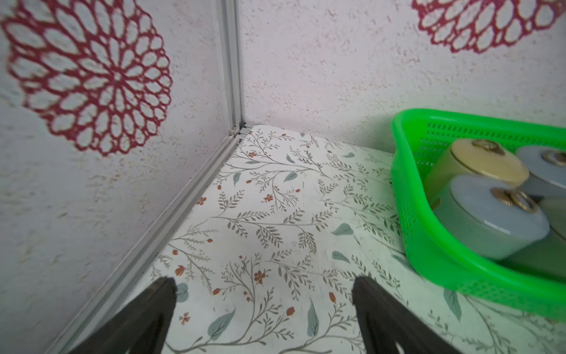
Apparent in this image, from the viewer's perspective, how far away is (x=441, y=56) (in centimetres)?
30.1

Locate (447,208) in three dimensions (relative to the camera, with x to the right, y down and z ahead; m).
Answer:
(0.193, 0.034, 0.213)

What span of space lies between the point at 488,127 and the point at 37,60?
1.749 feet

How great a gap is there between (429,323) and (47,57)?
43.6 cm

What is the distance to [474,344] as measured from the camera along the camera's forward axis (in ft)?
0.636

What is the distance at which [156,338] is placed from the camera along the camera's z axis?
0.270ft

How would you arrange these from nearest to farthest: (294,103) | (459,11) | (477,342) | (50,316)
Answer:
(477,342) < (50,316) < (459,11) < (294,103)

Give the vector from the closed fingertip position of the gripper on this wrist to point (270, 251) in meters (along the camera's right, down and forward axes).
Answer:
(0.001, 0.040, 0.157)

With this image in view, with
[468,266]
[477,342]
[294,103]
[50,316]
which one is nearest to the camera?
[468,266]

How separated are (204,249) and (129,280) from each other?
3.87 inches

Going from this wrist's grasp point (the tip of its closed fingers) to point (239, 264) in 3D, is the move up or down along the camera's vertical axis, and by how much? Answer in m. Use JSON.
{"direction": "down", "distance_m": 0.051}

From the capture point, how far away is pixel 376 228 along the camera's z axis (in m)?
0.279

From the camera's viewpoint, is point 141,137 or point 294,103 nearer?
point 141,137

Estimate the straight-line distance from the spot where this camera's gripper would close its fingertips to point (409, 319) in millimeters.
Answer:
55

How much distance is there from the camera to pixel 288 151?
1.275ft

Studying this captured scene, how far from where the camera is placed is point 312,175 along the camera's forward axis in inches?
13.66

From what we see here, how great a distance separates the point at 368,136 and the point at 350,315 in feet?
1.044

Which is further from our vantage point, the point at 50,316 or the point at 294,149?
the point at 294,149

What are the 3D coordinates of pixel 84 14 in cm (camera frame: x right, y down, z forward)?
(-17.7, -14.5, 19.0)

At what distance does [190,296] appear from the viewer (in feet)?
0.707

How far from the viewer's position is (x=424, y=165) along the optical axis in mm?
347

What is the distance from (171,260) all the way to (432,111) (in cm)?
42.6

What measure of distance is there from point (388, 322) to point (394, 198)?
0.286 meters

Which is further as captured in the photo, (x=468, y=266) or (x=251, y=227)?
(x=251, y=227)

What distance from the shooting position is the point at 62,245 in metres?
0.220

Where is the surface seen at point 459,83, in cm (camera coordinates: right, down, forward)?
(30.3, -13.7, 31.4)

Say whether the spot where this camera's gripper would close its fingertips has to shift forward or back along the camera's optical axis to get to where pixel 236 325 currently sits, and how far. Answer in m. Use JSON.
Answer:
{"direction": "forward", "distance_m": 0.104}
